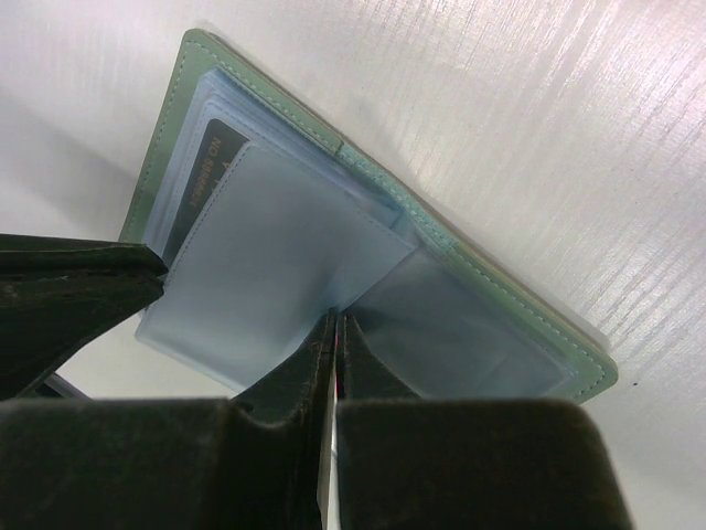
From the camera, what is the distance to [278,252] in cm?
13.6

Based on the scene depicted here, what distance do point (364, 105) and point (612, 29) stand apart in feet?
0.20

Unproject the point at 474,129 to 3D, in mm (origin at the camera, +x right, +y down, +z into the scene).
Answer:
(31, -36, 114)

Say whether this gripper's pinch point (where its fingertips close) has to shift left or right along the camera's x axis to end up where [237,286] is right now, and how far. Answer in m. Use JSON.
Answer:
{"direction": "left", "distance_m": 0.033}

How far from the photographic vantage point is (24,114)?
17.2 cm

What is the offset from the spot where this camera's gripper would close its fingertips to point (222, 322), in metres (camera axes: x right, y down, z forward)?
(-0.041, 0.000, 0.004)

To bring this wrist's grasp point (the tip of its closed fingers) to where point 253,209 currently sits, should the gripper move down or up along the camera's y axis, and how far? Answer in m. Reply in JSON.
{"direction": "up", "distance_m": 0.037}

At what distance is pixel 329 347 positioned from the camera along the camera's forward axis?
0.12m

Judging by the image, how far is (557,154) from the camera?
10.9 centimetres

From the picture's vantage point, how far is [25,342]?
0.12 m

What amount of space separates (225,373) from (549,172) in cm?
13.1

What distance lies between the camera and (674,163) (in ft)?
0.33

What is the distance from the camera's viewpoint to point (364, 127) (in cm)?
12.4

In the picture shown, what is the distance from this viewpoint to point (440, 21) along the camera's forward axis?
0.351ft

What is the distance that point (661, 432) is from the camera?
0.415 feet

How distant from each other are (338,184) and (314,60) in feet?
0.12

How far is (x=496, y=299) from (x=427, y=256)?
0.02 metres

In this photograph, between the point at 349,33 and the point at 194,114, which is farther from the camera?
the point at 194,114

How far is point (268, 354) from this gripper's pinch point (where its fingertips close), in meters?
0.03

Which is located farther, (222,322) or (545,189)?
(222,322)

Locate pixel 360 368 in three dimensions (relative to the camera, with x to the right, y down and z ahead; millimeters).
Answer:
(1, 22, 96)

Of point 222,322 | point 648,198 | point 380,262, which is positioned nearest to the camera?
point 648,198

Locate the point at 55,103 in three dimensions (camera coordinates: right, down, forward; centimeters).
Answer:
(-11.5, -6.3, 16.4)

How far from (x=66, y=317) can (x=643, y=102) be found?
6.09 inches

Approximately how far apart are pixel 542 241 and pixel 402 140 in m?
0.05

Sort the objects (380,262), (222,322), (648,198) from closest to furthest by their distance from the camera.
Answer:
1. (648,198)
2. (380,262)
3. (222,322)

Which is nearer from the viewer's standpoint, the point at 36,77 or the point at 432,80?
the point at 432,80
